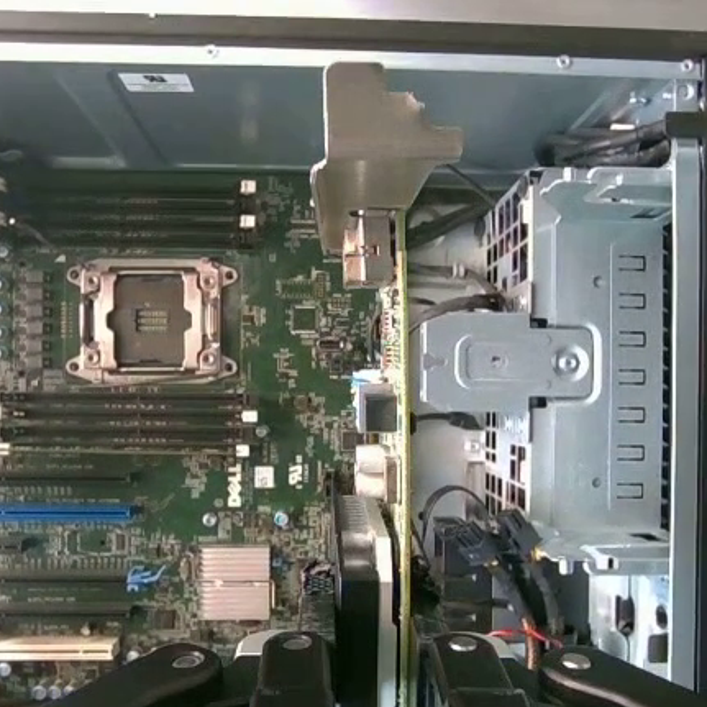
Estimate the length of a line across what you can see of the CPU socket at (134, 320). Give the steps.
True size ~ 8.5 cm
Endpoints: (79, 320), (220, 320)
Size in the image = 220 - 79 = 141 px
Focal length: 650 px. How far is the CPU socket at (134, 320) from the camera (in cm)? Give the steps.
Depth = focal length * true size / size in the image = 650 * 8.5 / 141 = 39.2 cm
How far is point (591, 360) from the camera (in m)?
0.32
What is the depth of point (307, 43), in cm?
24.5
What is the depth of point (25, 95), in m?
0.30
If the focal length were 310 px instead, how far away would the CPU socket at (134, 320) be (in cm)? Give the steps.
Depth = focal length * true size / size in the image = 310 * 8.5 / 141 = 18.7 cm
